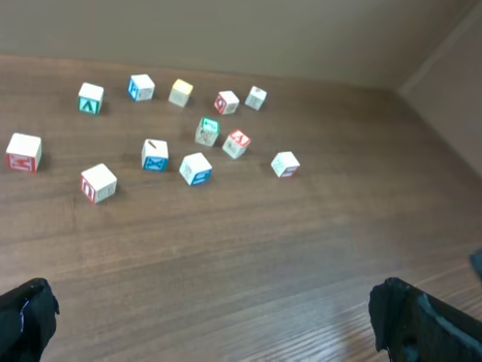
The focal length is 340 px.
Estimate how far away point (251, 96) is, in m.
0.639
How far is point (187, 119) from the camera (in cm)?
56.4
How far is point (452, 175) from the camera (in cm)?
78.5
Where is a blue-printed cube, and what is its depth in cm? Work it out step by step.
Position in the image: (153, 151)
Opposite edges: (155, 140), (155, 171)
Apparent span = 171 - 140 = 31 px
Physical span ~ 4.2 cm
Distance from the camera = focal length * physical span / apparent span = 340 * 4.2 / 31 = 46.1 cm
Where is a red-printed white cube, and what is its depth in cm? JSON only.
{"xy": [228, 101], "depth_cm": 58.9}
